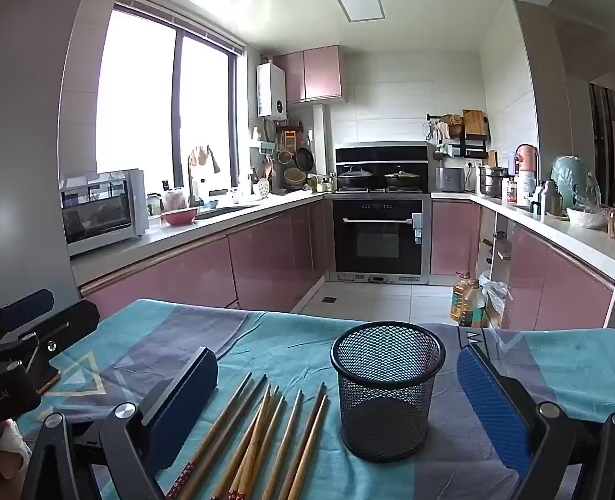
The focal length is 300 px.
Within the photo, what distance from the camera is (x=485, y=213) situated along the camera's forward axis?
174.2 cm

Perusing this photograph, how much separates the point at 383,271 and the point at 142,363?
2293 millimetres

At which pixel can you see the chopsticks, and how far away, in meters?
(254, 452), 0.213 meters

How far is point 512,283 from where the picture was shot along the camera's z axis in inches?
44.84

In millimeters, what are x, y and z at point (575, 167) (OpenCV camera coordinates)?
(1365, -466, 1009)

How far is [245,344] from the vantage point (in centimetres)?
40.4

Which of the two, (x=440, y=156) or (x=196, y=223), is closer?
(x=196, y=223)

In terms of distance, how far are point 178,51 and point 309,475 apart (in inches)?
91.06

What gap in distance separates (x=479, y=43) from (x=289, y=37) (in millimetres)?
1758

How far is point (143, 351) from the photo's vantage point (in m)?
0.387

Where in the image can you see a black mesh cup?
(387,392)

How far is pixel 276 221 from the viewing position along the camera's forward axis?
1.712 metres

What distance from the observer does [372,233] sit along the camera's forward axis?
241.2 cm

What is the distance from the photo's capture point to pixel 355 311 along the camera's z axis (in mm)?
2050

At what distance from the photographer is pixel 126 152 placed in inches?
53.89

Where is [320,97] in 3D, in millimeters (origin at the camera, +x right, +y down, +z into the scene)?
(98, -1447, 2528)

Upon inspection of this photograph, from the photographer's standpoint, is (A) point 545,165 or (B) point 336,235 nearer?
(A) point 545,165

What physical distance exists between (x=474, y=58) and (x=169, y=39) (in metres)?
2.687

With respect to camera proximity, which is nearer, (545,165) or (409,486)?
(409,486)

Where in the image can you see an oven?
[379, 236]
